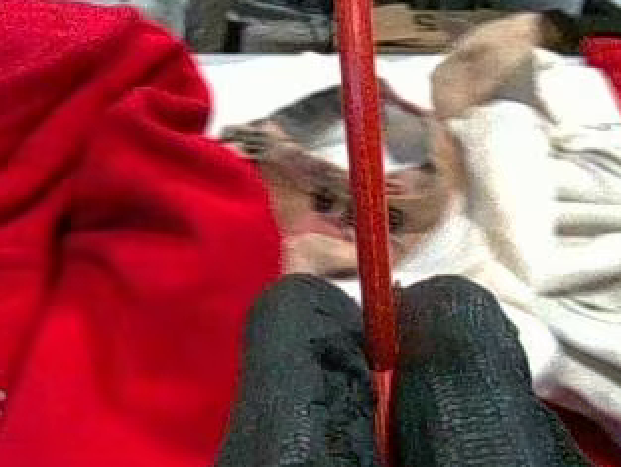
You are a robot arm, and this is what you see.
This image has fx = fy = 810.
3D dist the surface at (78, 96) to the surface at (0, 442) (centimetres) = 13
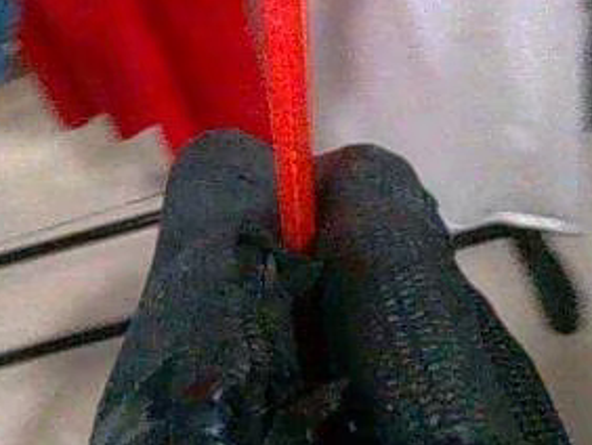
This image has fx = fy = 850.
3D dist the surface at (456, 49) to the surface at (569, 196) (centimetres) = 25
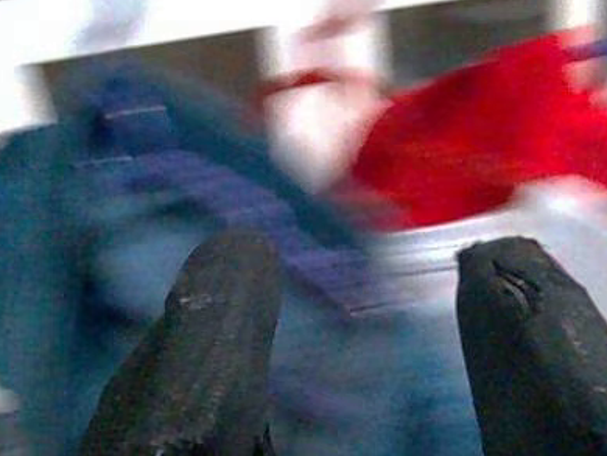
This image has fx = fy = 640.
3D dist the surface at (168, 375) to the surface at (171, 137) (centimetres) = 18
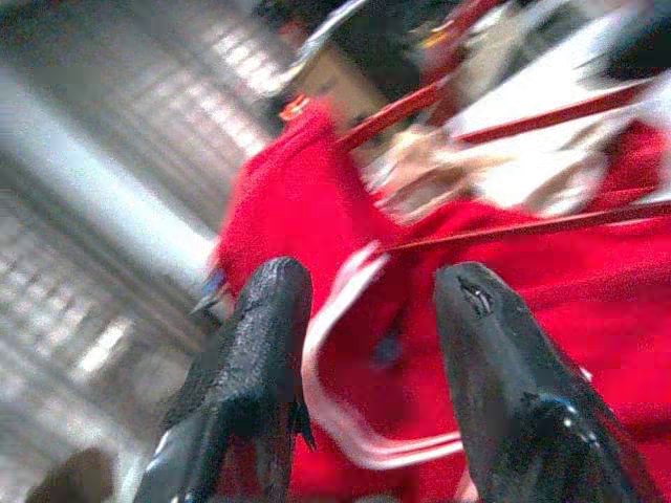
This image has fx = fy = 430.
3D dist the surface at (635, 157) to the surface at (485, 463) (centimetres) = 35
